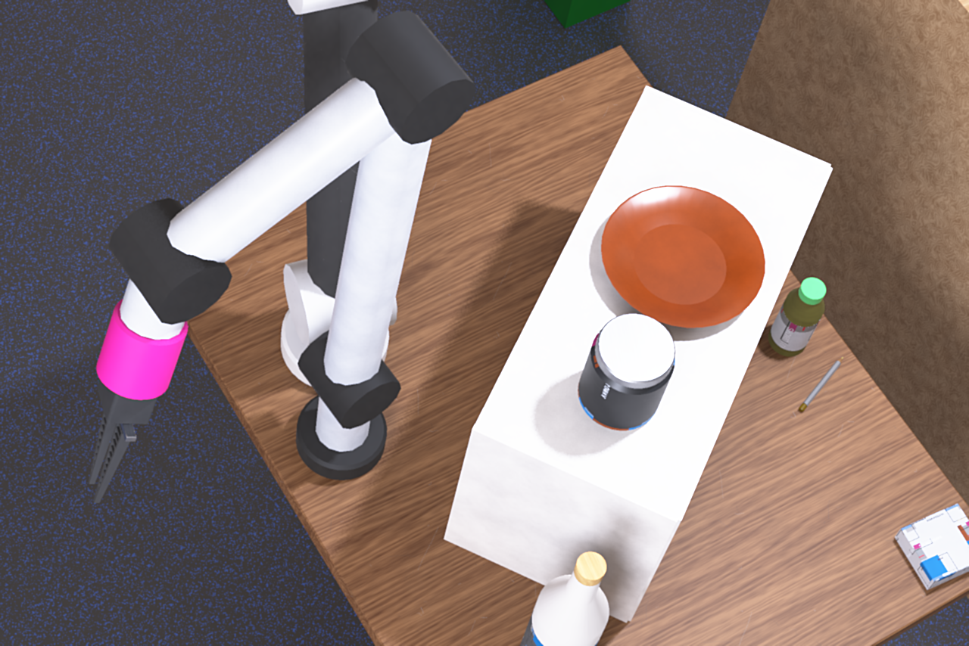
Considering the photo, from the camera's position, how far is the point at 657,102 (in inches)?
91.63

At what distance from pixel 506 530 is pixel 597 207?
0.372m

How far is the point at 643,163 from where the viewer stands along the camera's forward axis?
2.282 meters

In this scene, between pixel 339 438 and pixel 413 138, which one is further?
pixel 339 438

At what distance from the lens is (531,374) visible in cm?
213.1

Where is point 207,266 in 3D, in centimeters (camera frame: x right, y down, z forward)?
(-25.2, -5.1, 184.4)

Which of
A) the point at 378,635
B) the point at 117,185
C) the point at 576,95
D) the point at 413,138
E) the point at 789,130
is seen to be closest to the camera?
the point at 413,138

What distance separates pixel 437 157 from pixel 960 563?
82.1 centimetres

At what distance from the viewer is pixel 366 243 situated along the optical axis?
1964mm

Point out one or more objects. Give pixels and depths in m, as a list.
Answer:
- box (937, 545): 2.376 m
- bottle (571, 607): 2.062 m

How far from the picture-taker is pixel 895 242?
2862 mm

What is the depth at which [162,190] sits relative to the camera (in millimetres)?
3283

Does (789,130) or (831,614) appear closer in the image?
(831,614)

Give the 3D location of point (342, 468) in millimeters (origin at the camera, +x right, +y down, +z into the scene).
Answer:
(-163, 167, 2326)

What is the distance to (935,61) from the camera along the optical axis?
2.608m

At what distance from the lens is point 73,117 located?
3331 mm

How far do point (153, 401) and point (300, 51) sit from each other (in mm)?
1586

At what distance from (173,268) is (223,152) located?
4.988 ft
